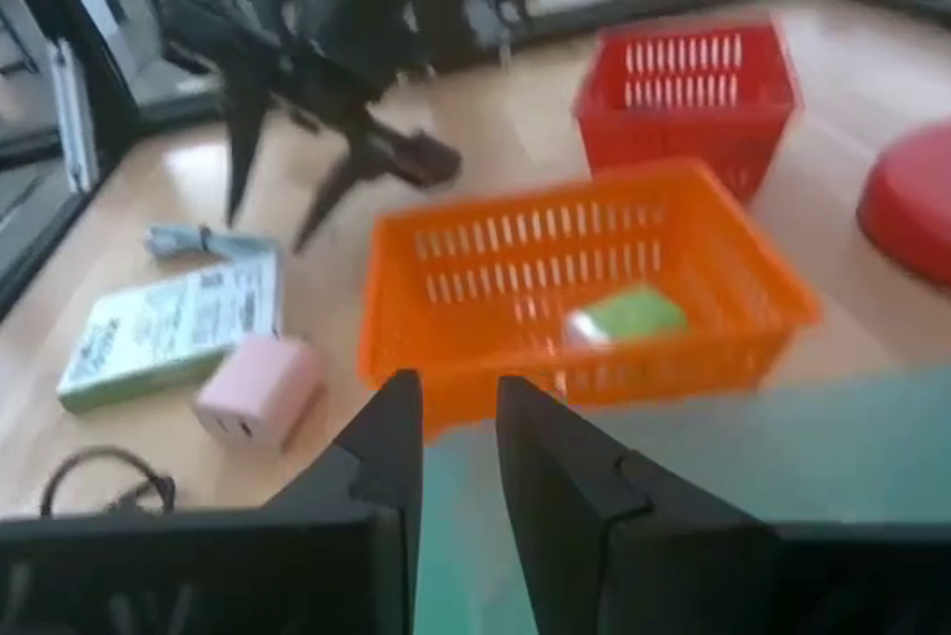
Seen from the wrist camera, the green cube near (626, 315) is offset from the fingertips by 2.8in right.
Moving straight along its axis, the tool tip reaches the level of the green cube near (626, 315) after 4.7in.
